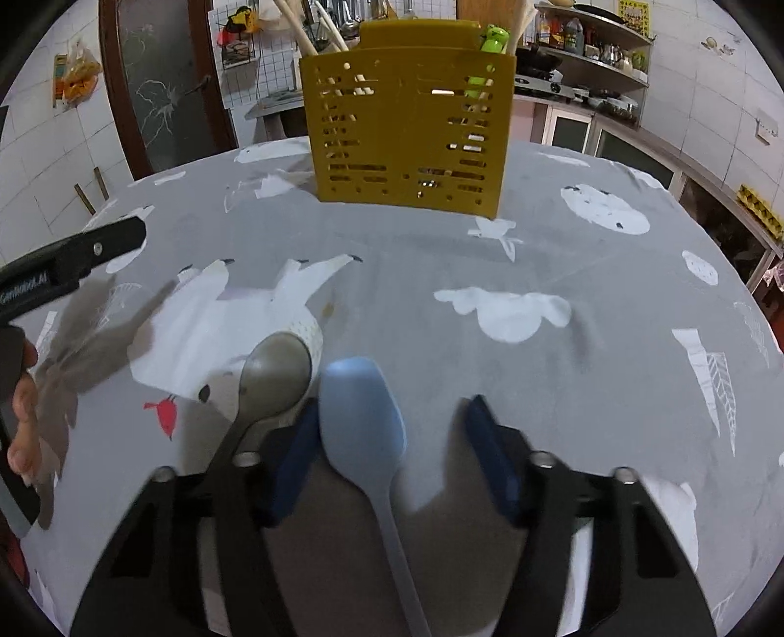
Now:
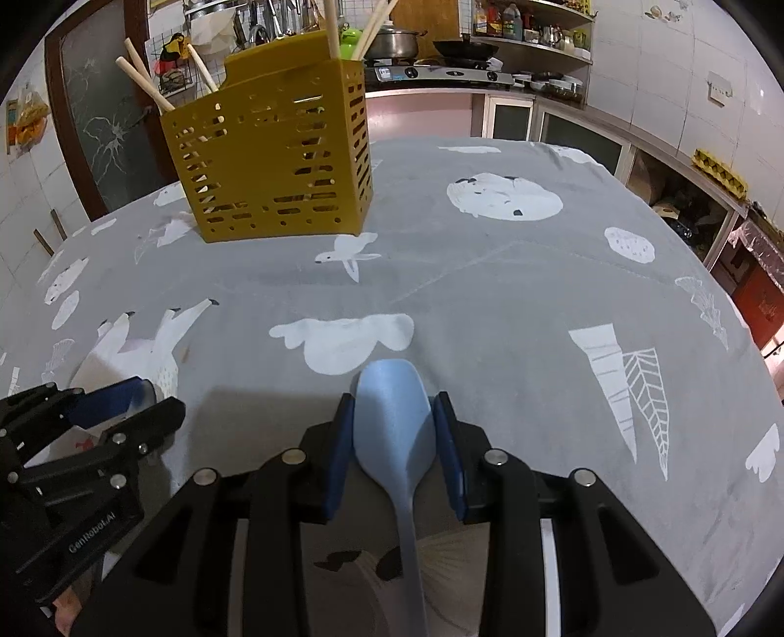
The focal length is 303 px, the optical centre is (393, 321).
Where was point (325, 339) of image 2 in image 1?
[495, 309]
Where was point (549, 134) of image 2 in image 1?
[603, 151]
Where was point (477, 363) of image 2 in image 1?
[620, 344]
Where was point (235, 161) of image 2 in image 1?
[384, 122]
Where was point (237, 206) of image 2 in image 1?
[373, 168]
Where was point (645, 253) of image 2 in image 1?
[711, 277]
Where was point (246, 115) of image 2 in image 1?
[409, 80]
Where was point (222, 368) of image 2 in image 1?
[383, 326]
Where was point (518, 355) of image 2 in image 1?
[644, 342]
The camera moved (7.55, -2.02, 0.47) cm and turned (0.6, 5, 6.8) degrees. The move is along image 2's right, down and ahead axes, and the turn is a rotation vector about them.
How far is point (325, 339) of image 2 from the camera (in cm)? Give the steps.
Match in image 1: (495, 309)
Lens distortion: small
With the camera's turn undone = (495, 309) rotated by (-0.6, -5, -6.8) degrees = (464, 302)
Disparity in x = 464 - 325 = 139 px
Pixels from centre = 464 - 393 = 71 px
Depth = (focal length * move right - pixels from centre * move ahead) / disparity = (303 * 7.55 - 71 * 0.47) / 139 = (2287.65 - 33.37) / 139 = 2254.28 / 139 = 16.2 cm
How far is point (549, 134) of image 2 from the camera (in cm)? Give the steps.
Match in image 1: (603, 151)
Lens distortion: too large to triangulate
Estimated depth: about 109.7 cm
